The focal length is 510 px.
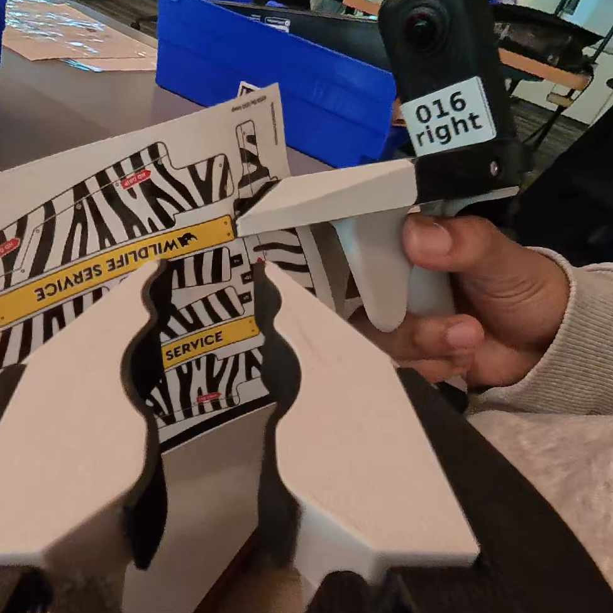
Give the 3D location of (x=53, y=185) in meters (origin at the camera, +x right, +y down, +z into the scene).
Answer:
(-0.069, -0.033, 0.128)

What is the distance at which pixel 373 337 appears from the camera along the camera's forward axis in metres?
0.24

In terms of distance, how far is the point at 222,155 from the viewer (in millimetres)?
151

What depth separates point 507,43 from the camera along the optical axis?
1.56 m

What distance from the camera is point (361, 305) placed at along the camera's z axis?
0.24m

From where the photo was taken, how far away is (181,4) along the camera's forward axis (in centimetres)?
52.3

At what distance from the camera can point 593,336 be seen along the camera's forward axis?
0.830 ft

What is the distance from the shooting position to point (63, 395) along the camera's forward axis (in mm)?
81

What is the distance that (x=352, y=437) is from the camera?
0.268 feet

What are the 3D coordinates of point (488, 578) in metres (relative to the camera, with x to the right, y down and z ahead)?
(0.021, 0.033, 0.066)

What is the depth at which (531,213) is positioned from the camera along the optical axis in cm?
226.7
